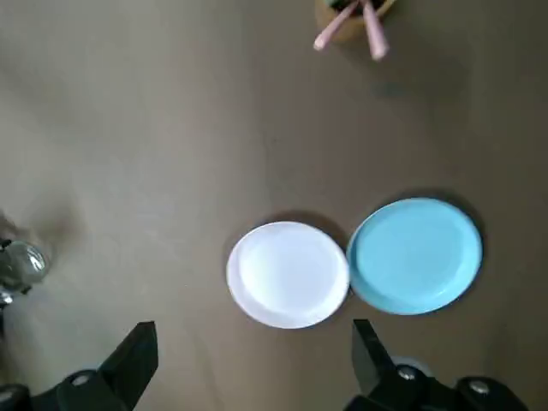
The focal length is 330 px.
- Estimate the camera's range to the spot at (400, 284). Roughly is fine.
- That's 0.50m.
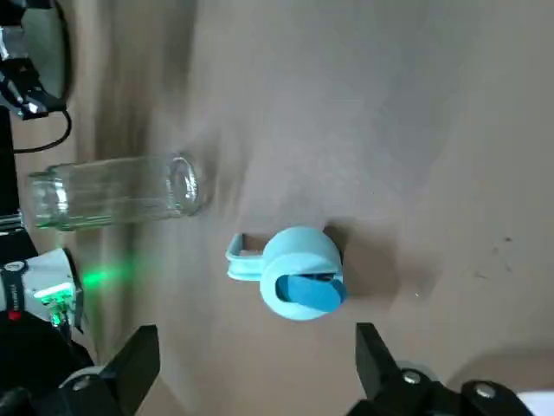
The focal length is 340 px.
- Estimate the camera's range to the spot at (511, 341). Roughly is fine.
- That's 0.20m.
